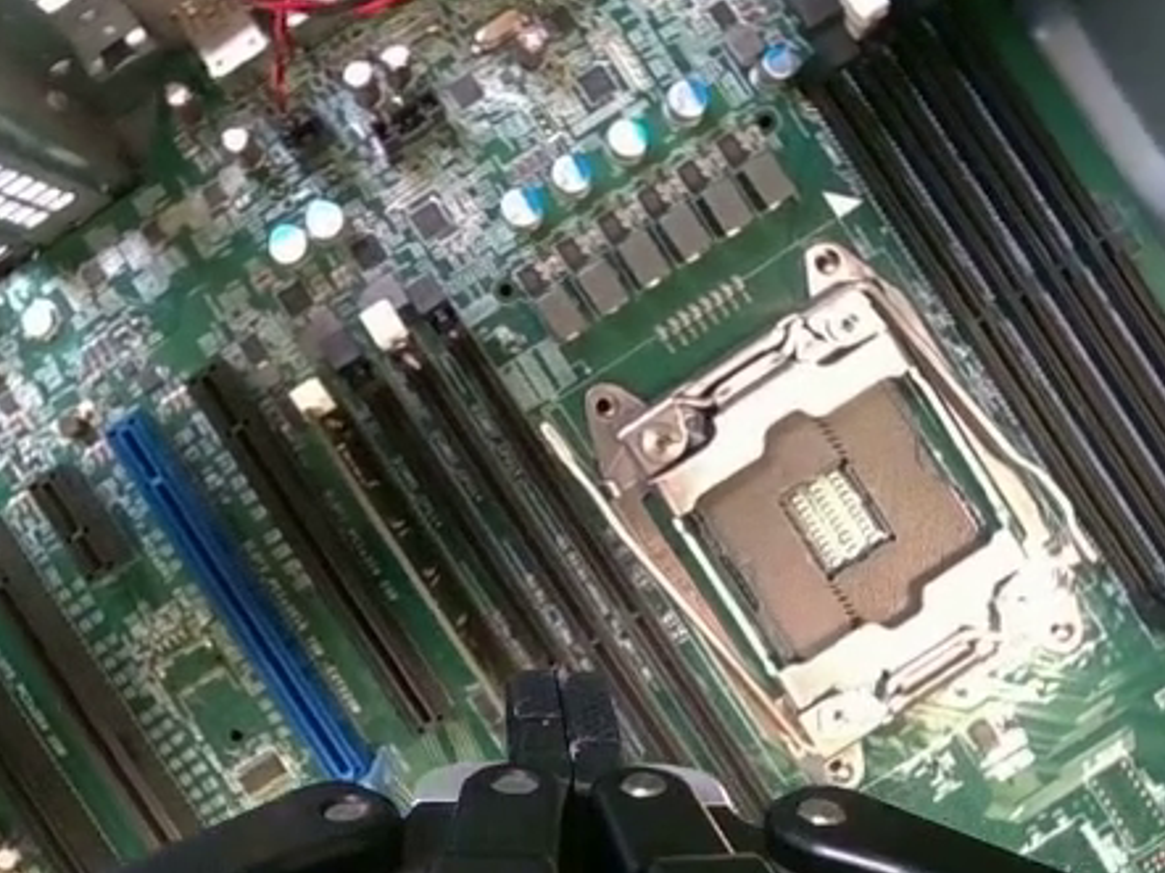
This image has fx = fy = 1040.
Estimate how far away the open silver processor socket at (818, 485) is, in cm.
22.0
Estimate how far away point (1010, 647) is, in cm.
21.9
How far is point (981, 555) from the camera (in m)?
0.216
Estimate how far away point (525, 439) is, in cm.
21.6
